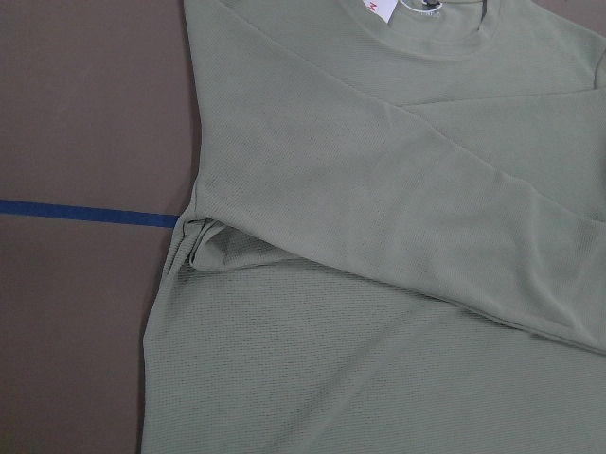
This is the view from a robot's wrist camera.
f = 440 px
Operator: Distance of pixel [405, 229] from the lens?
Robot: about 38.3 cm
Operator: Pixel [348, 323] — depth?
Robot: about 34.9 cm
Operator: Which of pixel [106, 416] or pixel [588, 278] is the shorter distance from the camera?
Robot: pixel [106, 416]
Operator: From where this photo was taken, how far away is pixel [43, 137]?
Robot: about 32.6 cm
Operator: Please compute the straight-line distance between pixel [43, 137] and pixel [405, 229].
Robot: about 29.6 cm
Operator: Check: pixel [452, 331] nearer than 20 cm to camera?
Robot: no
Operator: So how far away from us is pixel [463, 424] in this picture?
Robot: about 35.1 cm
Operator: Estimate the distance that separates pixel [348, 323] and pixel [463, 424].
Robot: about 12.3 cm
